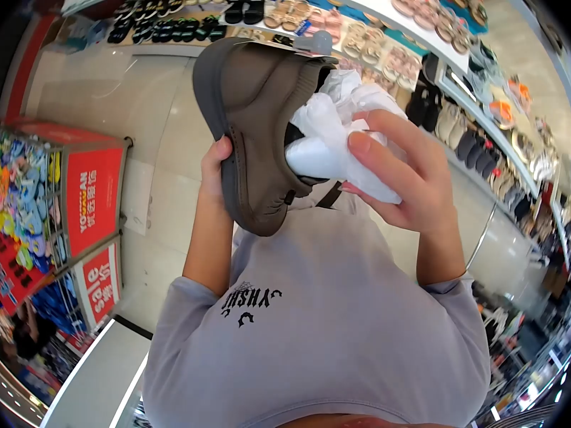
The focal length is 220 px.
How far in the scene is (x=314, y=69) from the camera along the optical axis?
127 millimetres

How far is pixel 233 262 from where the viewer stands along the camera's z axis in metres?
0.42

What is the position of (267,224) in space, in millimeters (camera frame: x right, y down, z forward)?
(-24, 15, 303)

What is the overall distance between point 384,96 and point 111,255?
199.2 centimetres

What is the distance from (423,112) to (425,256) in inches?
40.60

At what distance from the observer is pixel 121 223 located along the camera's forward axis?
144.2 centimetres

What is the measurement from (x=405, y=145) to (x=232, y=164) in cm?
17.7

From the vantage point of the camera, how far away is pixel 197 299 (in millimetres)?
299

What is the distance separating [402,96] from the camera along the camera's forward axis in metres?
0.93

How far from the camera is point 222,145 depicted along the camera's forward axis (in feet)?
0.65

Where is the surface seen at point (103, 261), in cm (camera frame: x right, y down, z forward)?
(-142.3, 36.5, 123.8)

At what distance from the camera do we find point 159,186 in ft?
4.80

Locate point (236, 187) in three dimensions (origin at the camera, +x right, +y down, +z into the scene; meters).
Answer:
(-0.058, -0.031, 0.254)

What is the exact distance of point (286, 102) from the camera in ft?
0.46

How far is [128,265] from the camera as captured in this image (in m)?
1.62
